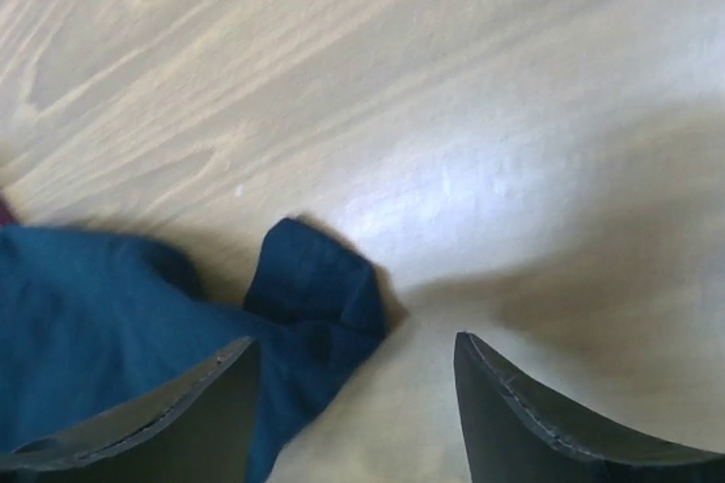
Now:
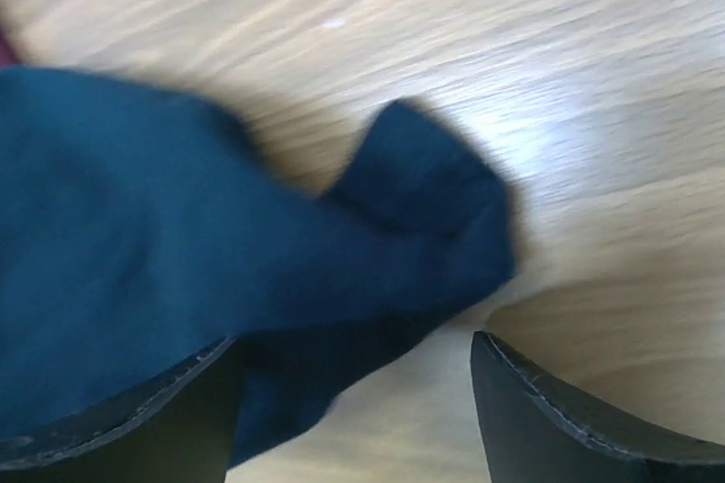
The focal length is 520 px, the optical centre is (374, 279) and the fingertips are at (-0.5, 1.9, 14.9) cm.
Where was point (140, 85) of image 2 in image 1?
[101, 234]
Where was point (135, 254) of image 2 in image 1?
[108, 369]
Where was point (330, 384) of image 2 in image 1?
[269, 447]
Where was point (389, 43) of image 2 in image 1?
[278, 198]
